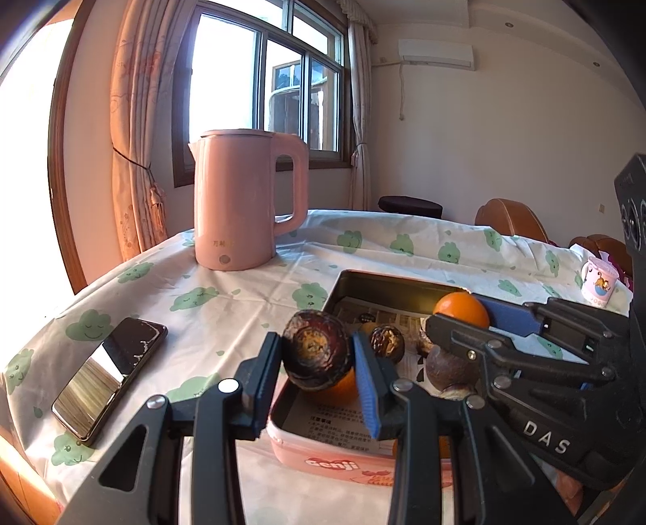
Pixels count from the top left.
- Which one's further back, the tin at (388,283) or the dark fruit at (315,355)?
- The tin.
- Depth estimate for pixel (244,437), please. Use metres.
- About 0.065 m.
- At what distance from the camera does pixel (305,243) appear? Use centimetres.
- About 43.5 cm.
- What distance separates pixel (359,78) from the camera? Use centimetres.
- About 171.5 cm.
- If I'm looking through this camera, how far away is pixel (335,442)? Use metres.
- About 0.137 m.
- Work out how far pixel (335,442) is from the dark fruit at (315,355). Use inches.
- About 3.1 in.
